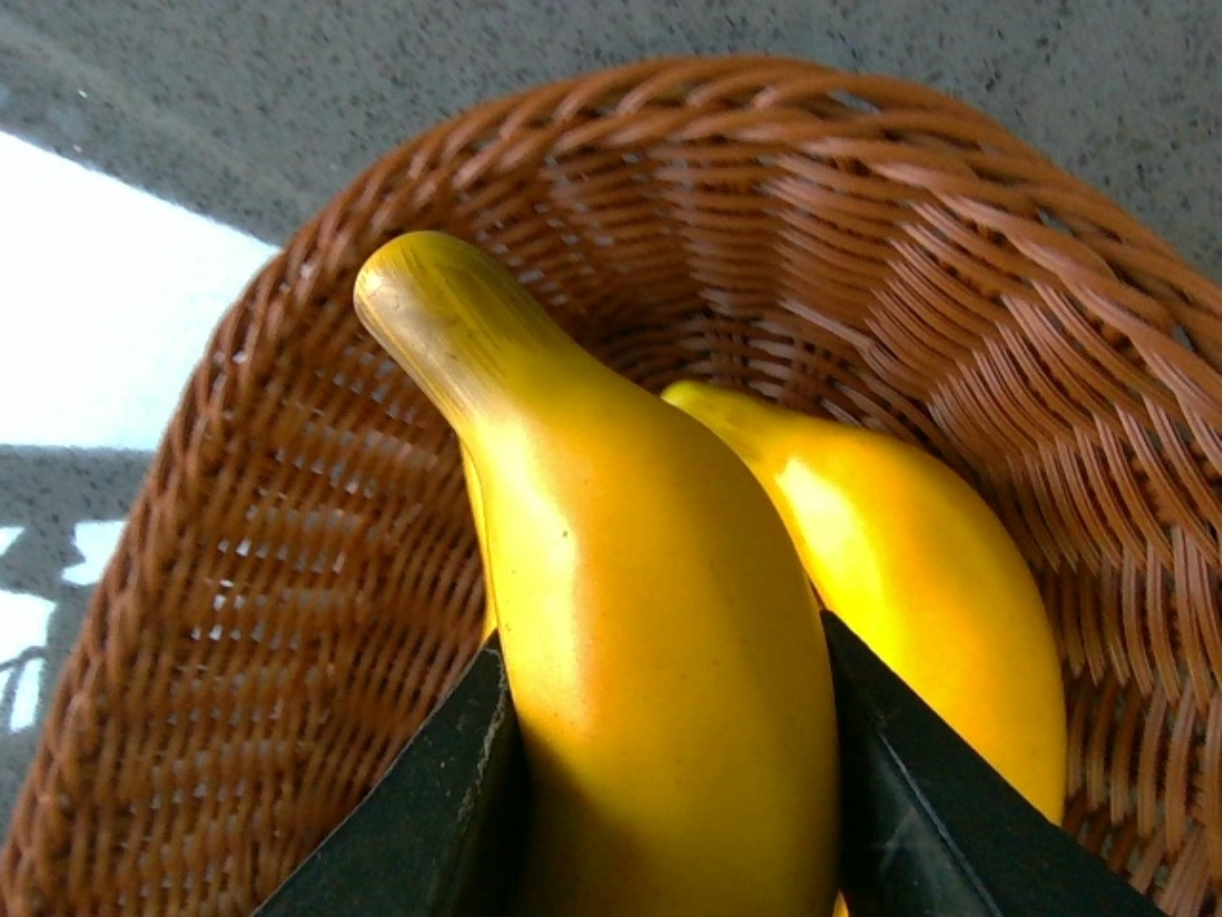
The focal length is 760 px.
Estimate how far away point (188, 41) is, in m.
0.251
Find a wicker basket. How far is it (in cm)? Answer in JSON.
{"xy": [812, 237], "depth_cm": 15.5}
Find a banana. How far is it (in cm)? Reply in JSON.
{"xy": [663, 644], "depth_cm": 7.2}
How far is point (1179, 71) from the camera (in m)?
0.176
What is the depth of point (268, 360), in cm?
16.8
